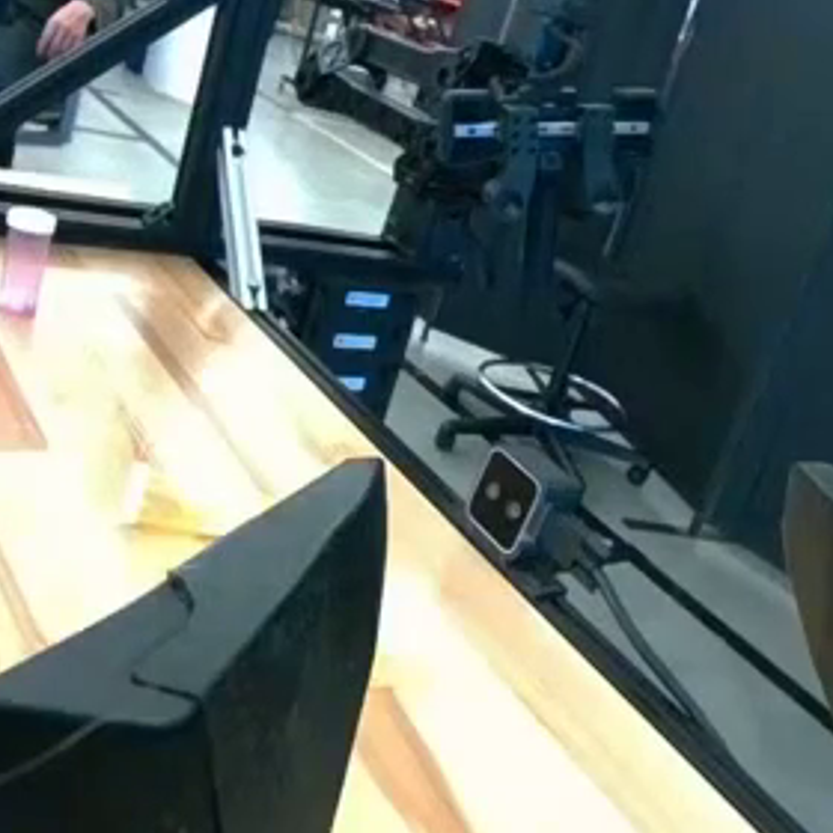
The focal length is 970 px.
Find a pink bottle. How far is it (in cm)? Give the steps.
Position in the image: (31, 224)
Endpoints: (21, 315), (32, 208)
Apparent size = √((32 − 21)² + (315 − 208)²) = 108 px
True size ≈ 6.6 cm
Depth = focal length × true size / apparent size = 970 × 6.6 / 108 = 59.3 cm
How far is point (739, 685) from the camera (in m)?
1.983
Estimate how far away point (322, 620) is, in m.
0.080
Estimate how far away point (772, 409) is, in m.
2.485
